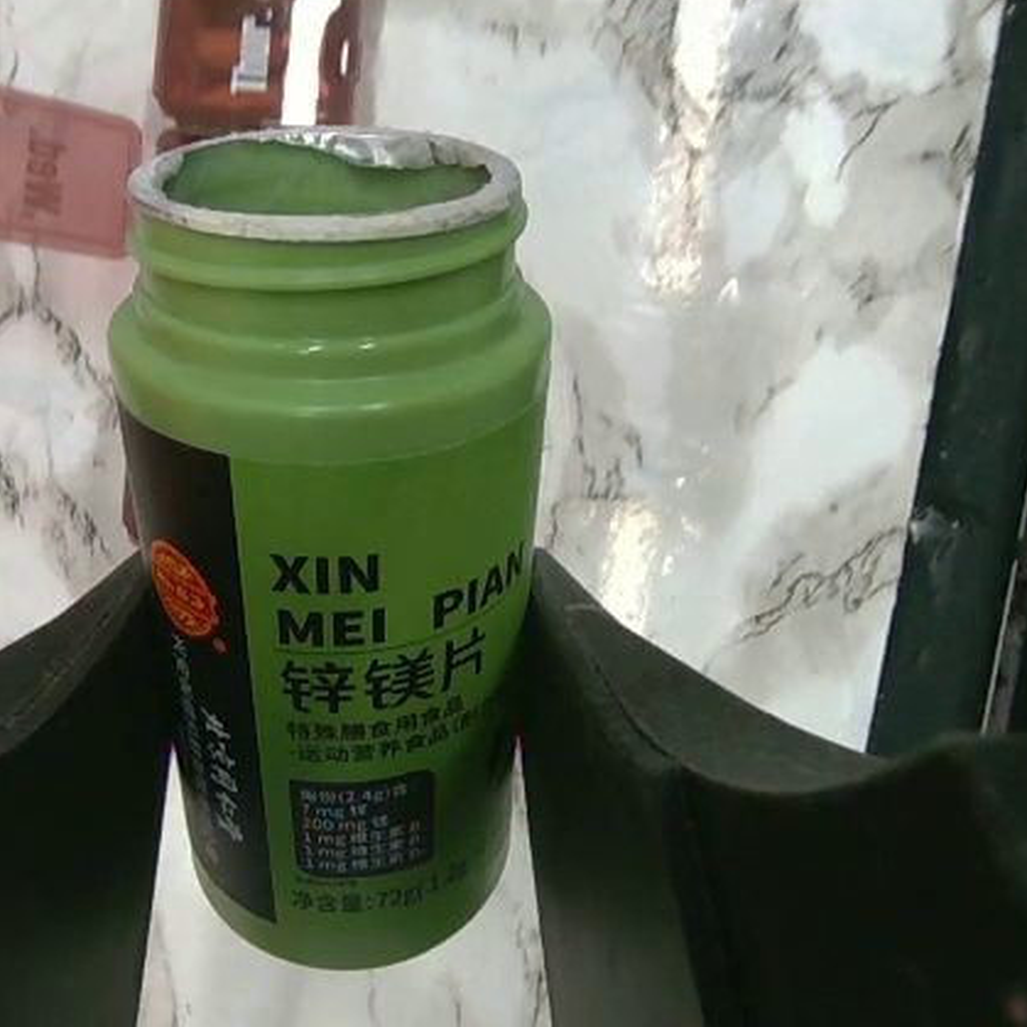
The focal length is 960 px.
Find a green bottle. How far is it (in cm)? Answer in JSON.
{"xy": [329, 339], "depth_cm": 8.8}
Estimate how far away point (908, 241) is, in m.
0.21
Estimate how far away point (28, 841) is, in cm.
8.2
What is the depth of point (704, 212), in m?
0.21
